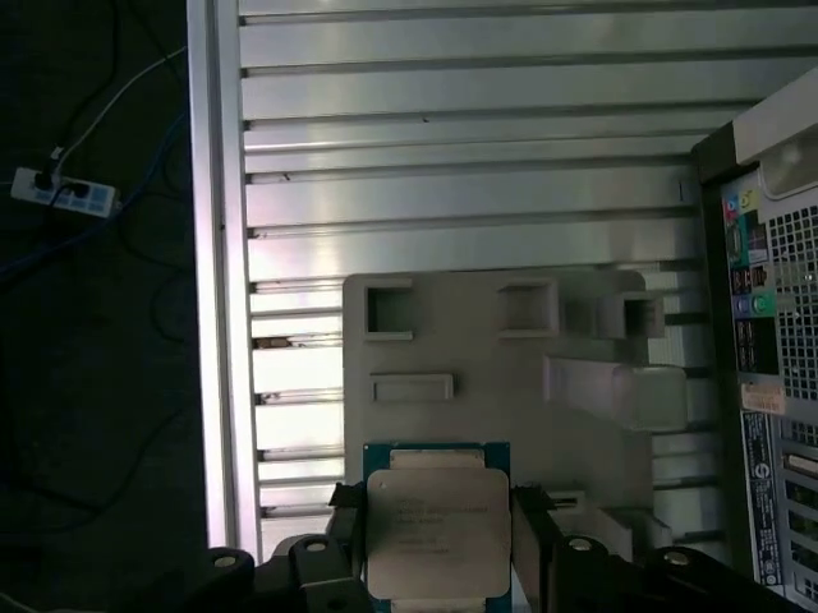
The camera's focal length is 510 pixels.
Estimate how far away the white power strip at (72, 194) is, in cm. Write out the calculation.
Physical size: about 24.2 cm
Endpoints: (13, 181), (117, 204)
Size in the image = sqrt((117 - 13)^2 + (204 - 181)^2) = 107 px
Distance from the camera = focal length * physical size / size in the image = 510 * 24.2 / 107 = 115.3 cm
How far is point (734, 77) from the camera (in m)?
0.38
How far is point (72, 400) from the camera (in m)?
1.16
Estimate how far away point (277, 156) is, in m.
0.37
